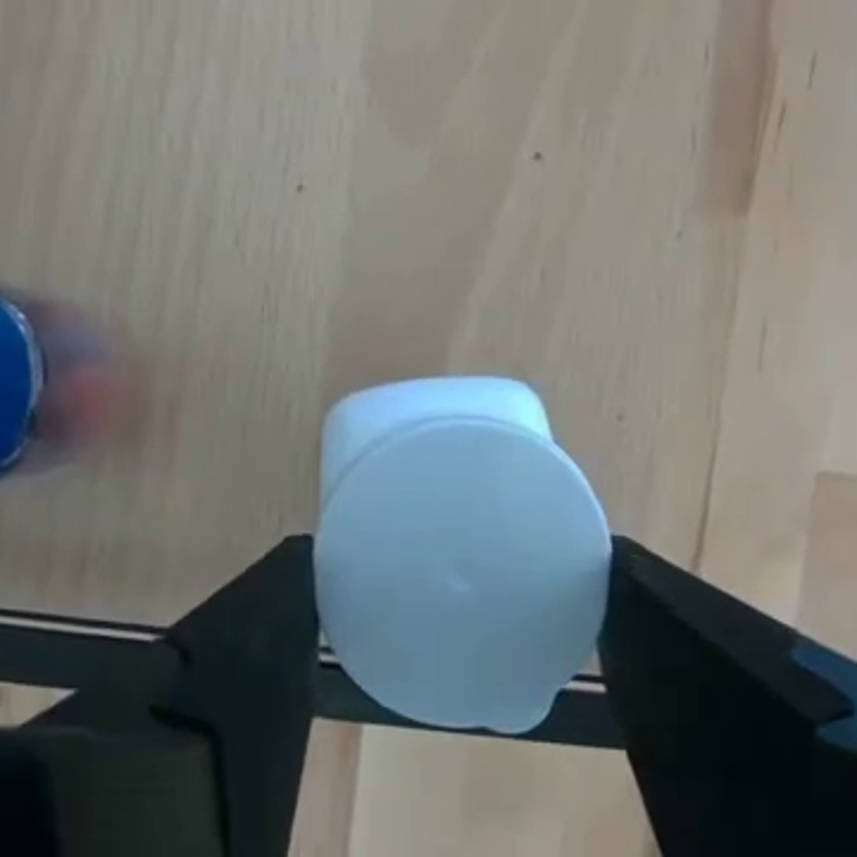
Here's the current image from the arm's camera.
### How wide do my fingers need to spread to hold the white white-capped bottle? Give it in m.
approx. 0.037 m

### I need the actual distance from the white white-capped bottle at (458, 560) to the cap at (589, 624), not the on-screen one. Give it in m.
approx. 0.019 m

### Estimate the camera's range to the cap. Give it in m.
approx. 0.097 m

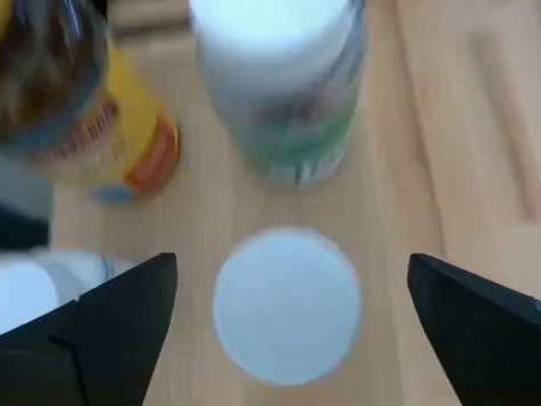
### How wide do my fingers need to spread to hold the white cap? Give it in m.
approx. 0.041 m

### I need the actual distance from the amber bottle at (36, 99) to the green-labelled white bottle at (282, 89), not the on-screen one. Give it in m.
approx. 0.085 m

### Estimate the camera's range to the amber bottle at (36, 99). Give it in m.
approx. 0.127 m

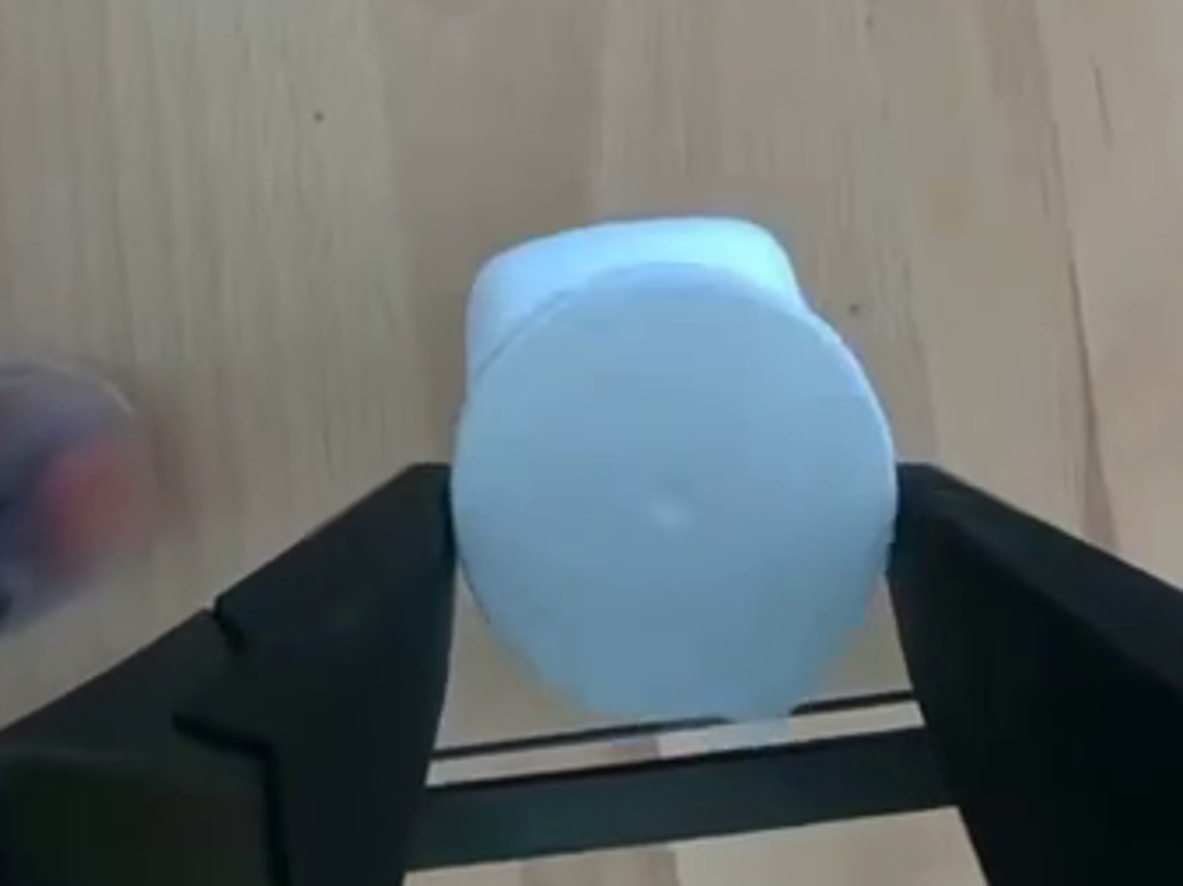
### How wide do my fingers need to spread to hold the upright white-capped white bottle? Give it in m.
approx. 0.038 m

### Estimate the camera's range to the upright white-capped white bottle. Give it in m.
approx. 0.097 m

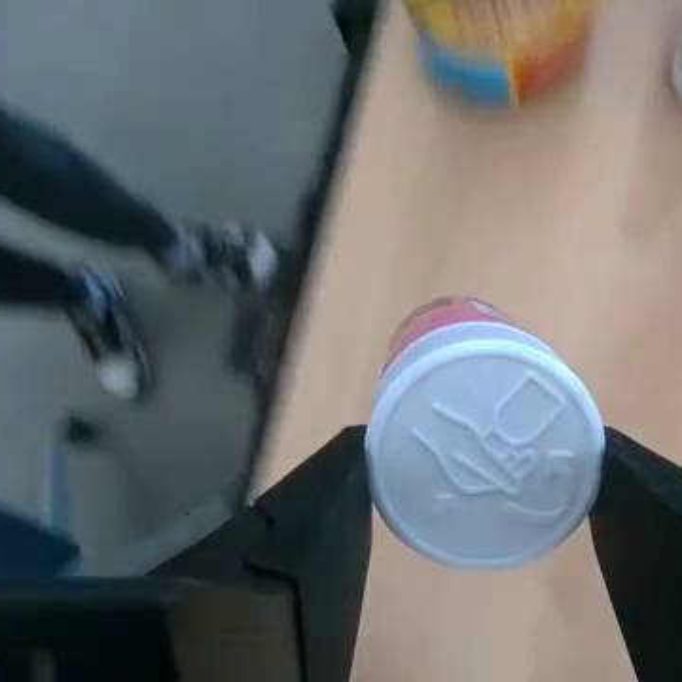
### Estimate the camera's range to the white cap. Give it in m.
approx. 0.096 m

